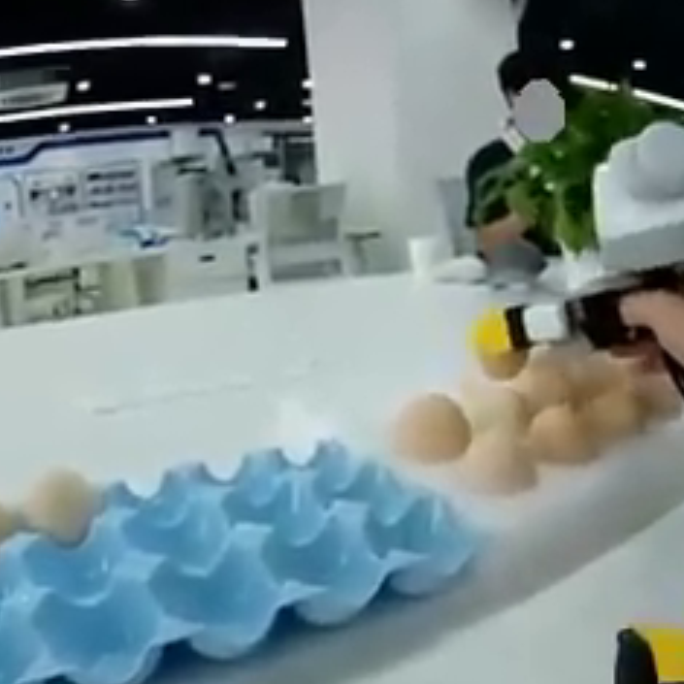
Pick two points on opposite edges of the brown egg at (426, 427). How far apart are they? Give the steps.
Real span ~ 4.4 cm
Opposite edges: (394, 427), (470, 427)
Span in the image = 470 - 394 = 76 px
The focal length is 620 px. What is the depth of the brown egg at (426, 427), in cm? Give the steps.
Depth = focal length * real span / span in the image = 620 * 4.4 / 76 = 35.9 cm
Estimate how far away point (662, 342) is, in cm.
28.8
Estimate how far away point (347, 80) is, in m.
3.780
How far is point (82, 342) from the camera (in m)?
0.909
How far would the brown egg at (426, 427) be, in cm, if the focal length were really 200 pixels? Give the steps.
Depth = focal length * real span / span in the image = 200 * 4.4 / 76 = 11.6 cm
